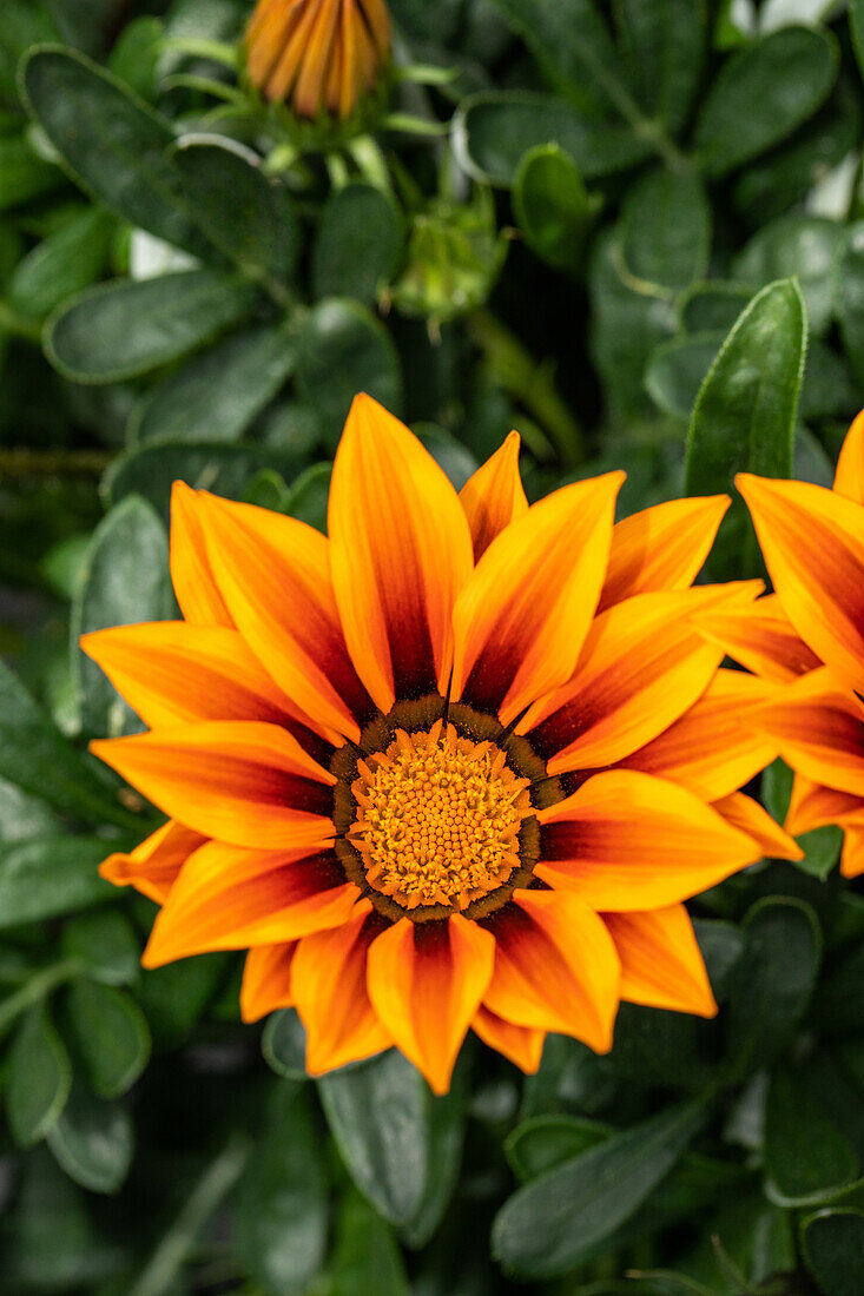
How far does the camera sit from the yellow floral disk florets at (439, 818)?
0.21 m
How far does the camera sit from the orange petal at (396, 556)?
0.20 m
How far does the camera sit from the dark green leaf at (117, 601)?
0.24 m
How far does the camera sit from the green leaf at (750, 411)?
0.21 m
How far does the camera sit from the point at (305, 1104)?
0.29 m
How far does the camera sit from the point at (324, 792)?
0.21 m
